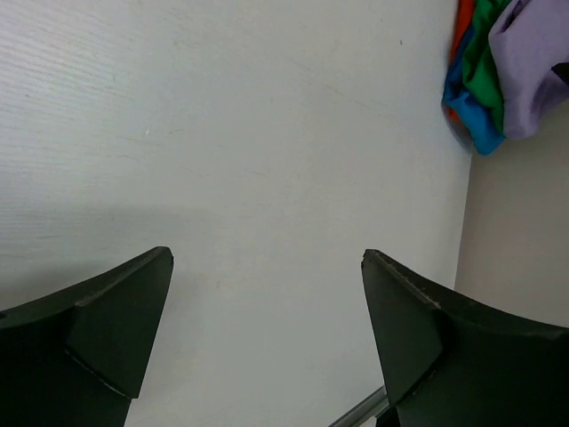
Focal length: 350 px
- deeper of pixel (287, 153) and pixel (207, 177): pixel (287, 153)
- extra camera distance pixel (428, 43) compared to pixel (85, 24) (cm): 31.2
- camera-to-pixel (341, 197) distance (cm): 37.4
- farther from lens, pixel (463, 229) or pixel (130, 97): pixel (463, 229)
